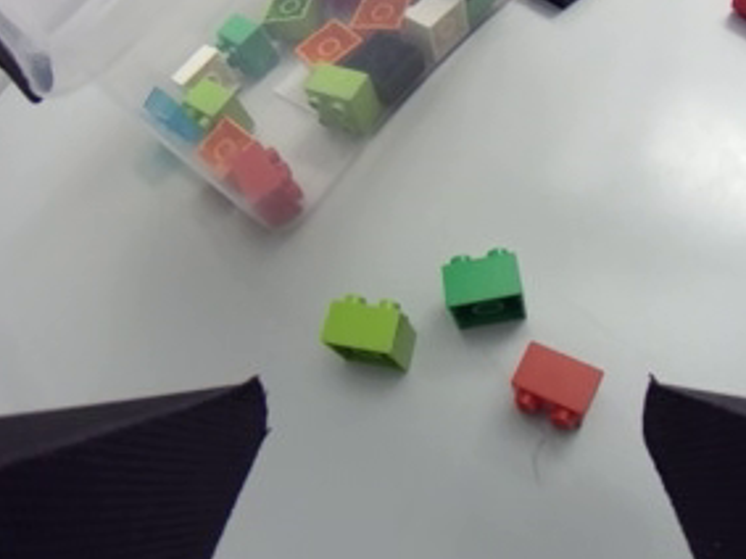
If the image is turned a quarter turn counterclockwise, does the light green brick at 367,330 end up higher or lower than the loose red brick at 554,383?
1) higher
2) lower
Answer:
2)
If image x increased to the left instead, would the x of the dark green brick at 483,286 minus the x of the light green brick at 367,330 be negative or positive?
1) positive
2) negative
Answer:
2)
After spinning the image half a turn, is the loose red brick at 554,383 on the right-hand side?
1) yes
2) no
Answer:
2)
